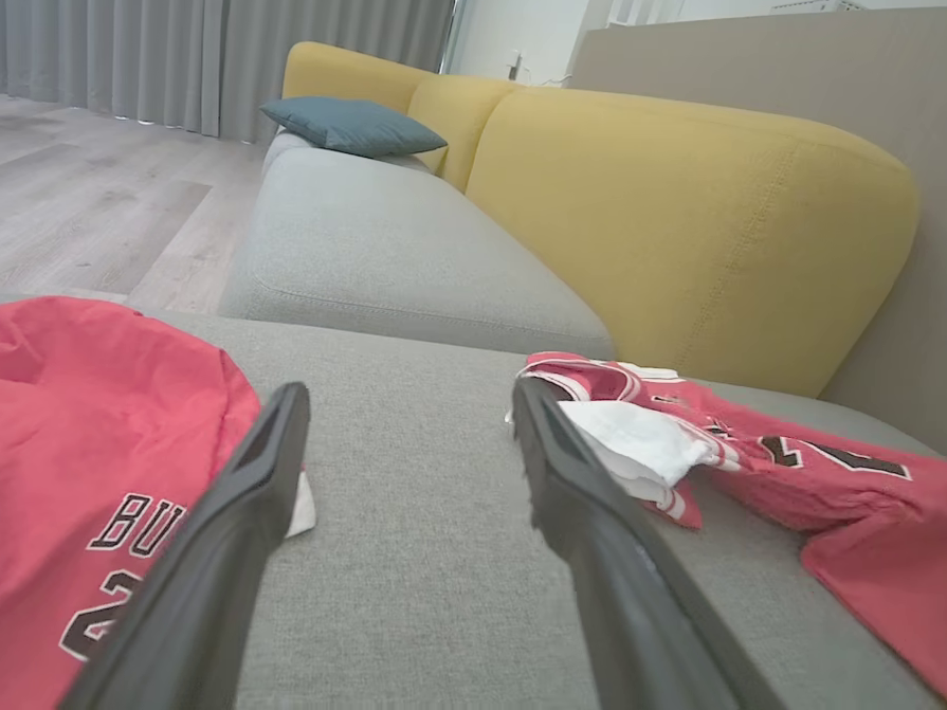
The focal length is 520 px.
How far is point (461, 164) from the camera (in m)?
1.714
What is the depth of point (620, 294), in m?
0.832
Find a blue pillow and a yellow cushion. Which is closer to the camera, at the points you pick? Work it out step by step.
Blue pillow: at (352, 126), depth ≈ 161.8 cm
Yellow cushion: at (715, 216), depth ≈ 67.3 cm
Compare the depths: 67.3 < 161.8
Closer: yellow cushion
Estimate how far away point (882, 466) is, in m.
0.306
